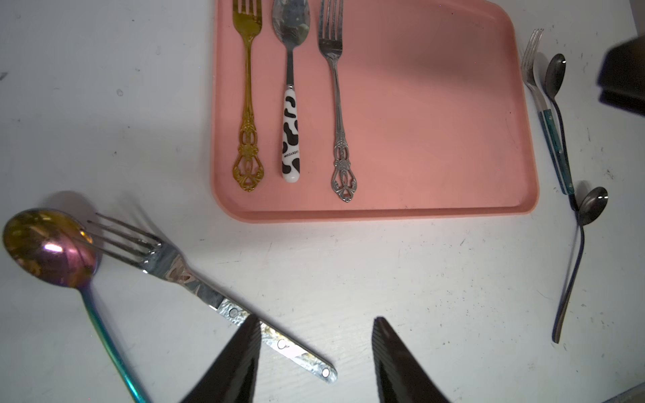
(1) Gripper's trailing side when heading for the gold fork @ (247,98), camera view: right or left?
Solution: right
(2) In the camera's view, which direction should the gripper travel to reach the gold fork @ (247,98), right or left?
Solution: left
